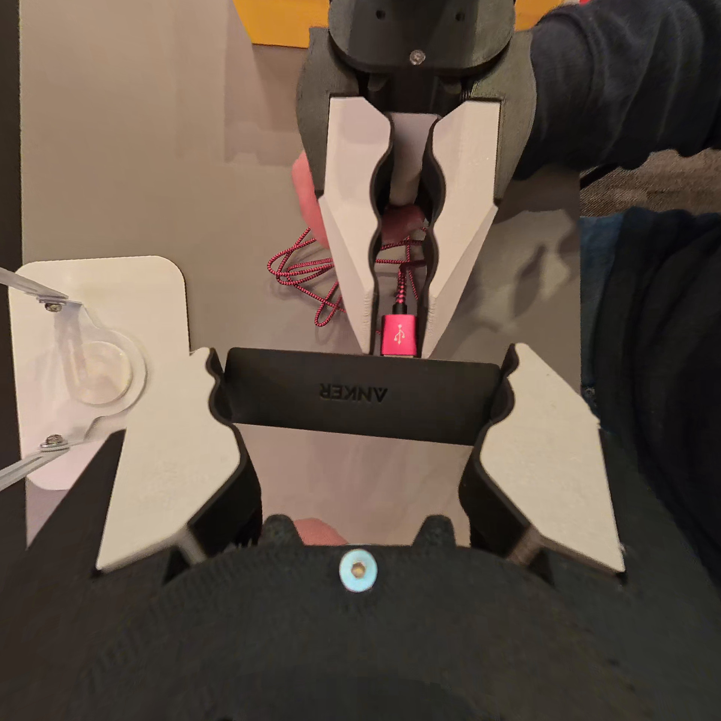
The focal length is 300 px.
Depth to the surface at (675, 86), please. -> About 21.7 centimeters from the camera.
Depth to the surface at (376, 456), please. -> About 31.7 centimeters from the camera.
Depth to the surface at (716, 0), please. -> About 19.5 centimeters from the camera.
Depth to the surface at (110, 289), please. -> About 30.1 centimeters from the camera.
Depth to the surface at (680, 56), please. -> About 20.6 centimeters from the camera.
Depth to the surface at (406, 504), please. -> About 31.9 centimeters from the camera.
